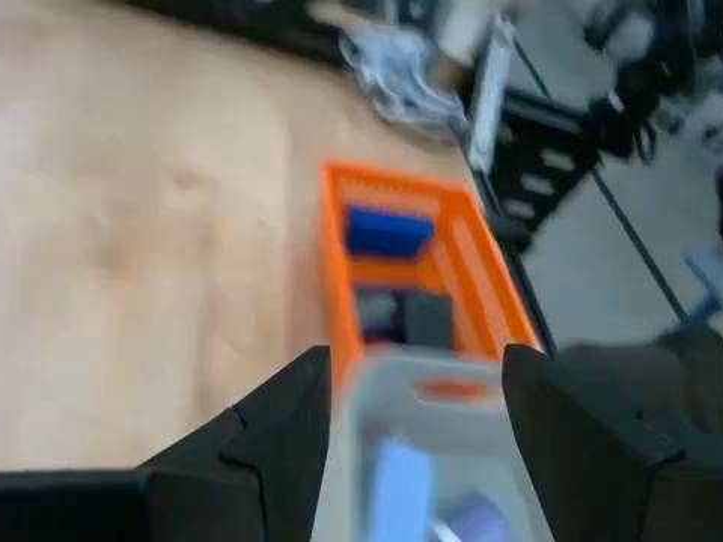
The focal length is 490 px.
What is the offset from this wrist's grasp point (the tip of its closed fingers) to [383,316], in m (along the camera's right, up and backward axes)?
(0.001, -0.008, -0.191)

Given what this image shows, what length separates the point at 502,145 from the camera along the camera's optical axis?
60.8 centimetres

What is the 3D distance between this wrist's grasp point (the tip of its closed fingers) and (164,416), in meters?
0.170

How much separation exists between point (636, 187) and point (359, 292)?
2.898 metres

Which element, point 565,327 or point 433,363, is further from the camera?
point 565,327

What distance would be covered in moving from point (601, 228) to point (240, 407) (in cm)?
248.4

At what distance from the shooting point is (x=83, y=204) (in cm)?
29.3

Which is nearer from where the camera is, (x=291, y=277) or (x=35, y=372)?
(x=35, y=372)

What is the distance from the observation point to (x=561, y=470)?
0.079 meters

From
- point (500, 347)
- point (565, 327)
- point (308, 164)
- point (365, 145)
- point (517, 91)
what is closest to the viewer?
point (500, 347)

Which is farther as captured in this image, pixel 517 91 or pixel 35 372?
pixel 517 91

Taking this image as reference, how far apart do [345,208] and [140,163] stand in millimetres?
142

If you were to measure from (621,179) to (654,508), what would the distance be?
304.3 centimetres

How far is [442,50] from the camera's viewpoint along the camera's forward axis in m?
0.457

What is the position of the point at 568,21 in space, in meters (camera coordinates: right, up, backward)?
(1.828, 2.199, -4.263)

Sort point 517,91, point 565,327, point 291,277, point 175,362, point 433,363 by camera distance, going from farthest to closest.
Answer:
point 565,327, point 517,91, point 291,277, point 175,362, point 433,363

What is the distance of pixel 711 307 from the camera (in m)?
0.727

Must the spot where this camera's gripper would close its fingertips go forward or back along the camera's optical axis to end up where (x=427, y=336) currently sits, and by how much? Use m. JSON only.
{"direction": "forward", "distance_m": 0.175}

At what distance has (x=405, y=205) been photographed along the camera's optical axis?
1.125ft

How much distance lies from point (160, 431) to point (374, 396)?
0.334 ft

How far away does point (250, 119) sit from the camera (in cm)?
40.5

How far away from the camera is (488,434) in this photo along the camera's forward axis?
0.252m

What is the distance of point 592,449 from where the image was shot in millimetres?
69

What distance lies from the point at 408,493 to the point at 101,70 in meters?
0.376

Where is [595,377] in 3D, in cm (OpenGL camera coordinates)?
(30.6, -13.9, -62.8)

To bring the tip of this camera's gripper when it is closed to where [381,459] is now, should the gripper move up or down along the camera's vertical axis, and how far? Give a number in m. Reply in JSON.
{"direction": "down", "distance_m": 0.062}

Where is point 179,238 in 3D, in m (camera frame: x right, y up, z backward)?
(-0.112, 0.020, -0.303)
